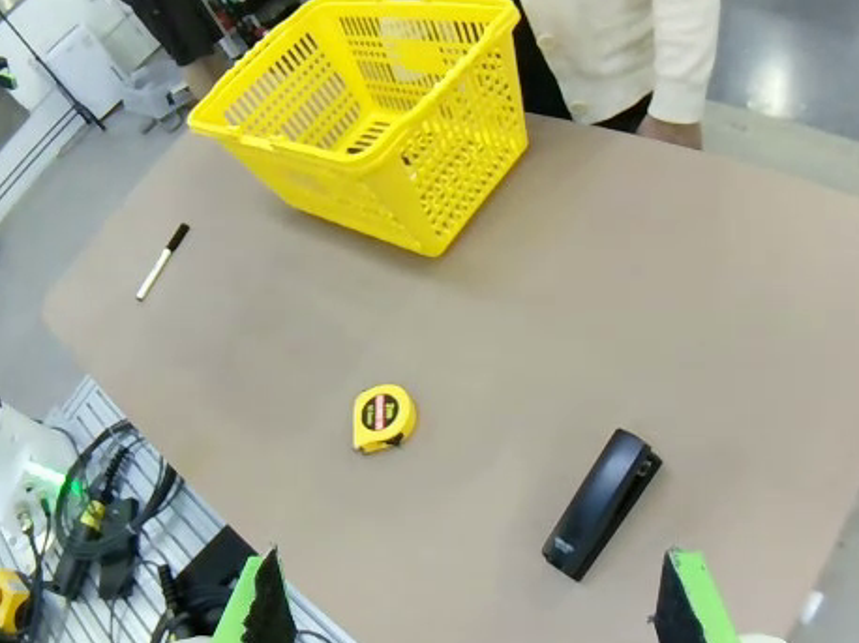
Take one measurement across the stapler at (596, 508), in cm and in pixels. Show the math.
Actual span: about 11.4 cm
Edge pixels: (557, 569), (642, 441)
Apparent span = sqrt((642 - 557)^2 + (569 - 441)^2) = 154 px
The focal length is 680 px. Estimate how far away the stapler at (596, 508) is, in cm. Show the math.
Depth = focal length * actual span / apparent span = 680 * 11.4 / 154 = 50.3 cm
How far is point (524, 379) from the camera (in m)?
0.618
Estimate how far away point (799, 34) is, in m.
2.044
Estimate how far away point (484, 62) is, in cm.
62.4
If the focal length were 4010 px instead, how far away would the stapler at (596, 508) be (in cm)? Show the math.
Depth = focal length * actual span / apparent span = 4010 * 11.4 / 154 = 296.8 cm
